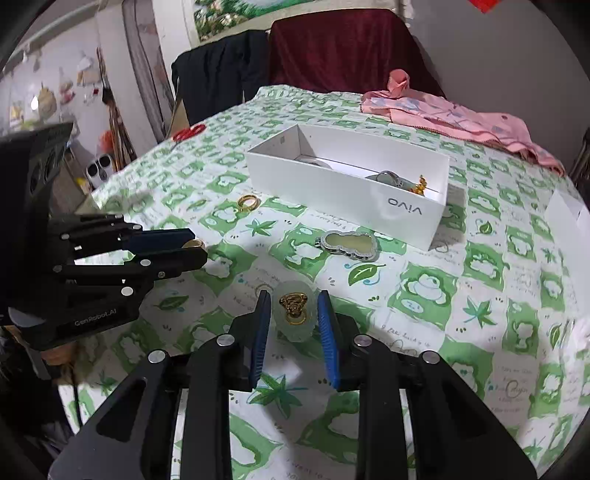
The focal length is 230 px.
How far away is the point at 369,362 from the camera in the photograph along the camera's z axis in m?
0.064

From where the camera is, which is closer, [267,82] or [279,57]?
[279,57]

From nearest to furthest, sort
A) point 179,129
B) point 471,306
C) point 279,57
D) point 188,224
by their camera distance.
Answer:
point 471,306 → point 188,224 → point 279,57 → point 179,129

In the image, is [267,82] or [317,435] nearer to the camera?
[317,435]

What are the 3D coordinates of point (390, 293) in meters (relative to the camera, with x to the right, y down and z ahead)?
(0.063, 0.033, 0.135)

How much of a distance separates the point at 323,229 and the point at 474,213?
6.29 inches

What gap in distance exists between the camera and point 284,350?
4.69 inches

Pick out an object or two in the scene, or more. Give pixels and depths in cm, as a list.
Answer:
- pale pendant (294, 314): 12.3 cm
- white box (343, 192): 17.0 cm

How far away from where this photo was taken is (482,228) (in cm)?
15.8

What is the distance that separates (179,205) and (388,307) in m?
0.239

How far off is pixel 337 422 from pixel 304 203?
0.175 m

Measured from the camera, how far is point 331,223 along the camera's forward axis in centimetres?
18.8

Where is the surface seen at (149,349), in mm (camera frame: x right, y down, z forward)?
(-99, 74, 122)

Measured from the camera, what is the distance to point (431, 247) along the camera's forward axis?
0.508ft

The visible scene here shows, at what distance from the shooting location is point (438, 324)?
0.372ft

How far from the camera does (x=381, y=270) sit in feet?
0.489

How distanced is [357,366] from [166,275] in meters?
0.123

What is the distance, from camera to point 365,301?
0.135 meters
